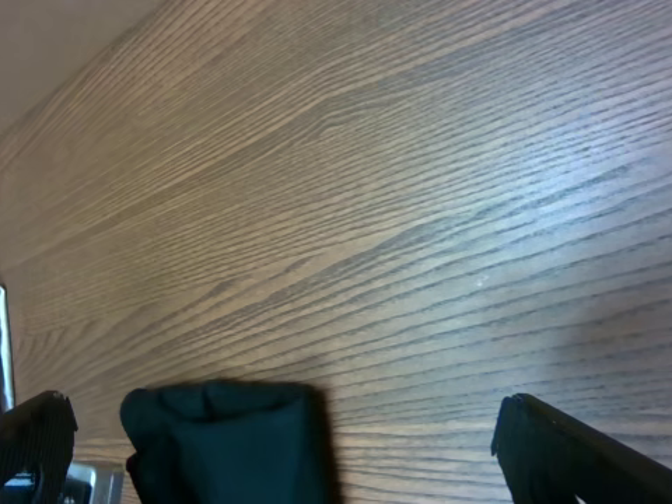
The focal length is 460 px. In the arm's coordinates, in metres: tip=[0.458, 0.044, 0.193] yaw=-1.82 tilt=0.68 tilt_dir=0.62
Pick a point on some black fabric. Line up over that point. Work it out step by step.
Black fabric: at (227, 438)
Going straight down, the gripper lands at: (465, 307)
Error right in the image ≈ -0.168 m
Error up in the image ≈ -0.113 m
Image right, in the arm's axes = (cos(yaw), sin(yaw)) = (cos(-1.82), sin(-1.82)) = (-0.247, -0.969)
Image up, in the arm's axes = (-sin(yaw), cos(yaw)) = (0.969, -0.247)
Move = error right · image right + error up · image up = -0.168 · (-0.247, -0.969) + (-0.113) · (0.969, -0.247) = (-0.068, 0.191) m
New position = tip + move = (0.458, 0.044) + (-0.068, 0.191) = (0.390, 0.235) m
Distance to move = √((-0.068)² + 0.191²) = 0.203 m
Already lined up (within 0.02 m)? 0.203 ≥ 0.02, so no
